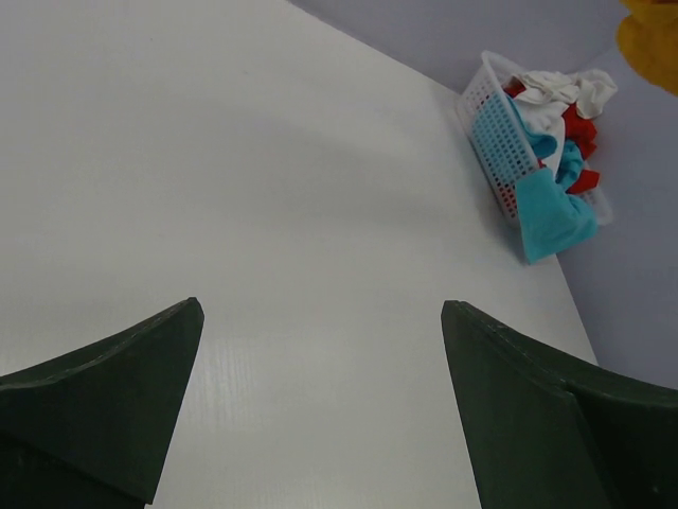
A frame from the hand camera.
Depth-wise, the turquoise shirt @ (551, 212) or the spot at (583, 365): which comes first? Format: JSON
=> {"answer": "spot at (583, 365)"}
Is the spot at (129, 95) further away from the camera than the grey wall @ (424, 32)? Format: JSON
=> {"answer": false}
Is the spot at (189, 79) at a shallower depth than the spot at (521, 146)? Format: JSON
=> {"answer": true}
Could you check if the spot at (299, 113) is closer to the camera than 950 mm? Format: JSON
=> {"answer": true}
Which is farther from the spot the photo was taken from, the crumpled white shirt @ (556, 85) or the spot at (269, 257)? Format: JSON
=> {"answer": "crumpled white shirt @ (556, 85)"}
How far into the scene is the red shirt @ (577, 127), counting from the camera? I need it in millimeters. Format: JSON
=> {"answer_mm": 823}
